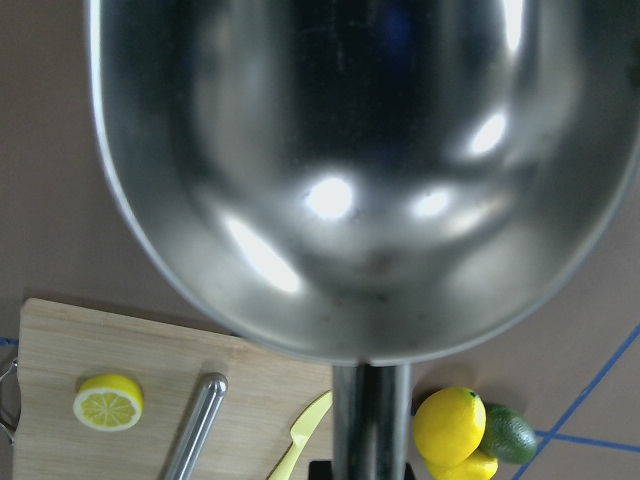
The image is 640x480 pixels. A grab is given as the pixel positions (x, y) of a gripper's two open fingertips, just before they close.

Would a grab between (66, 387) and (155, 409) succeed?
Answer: Yes

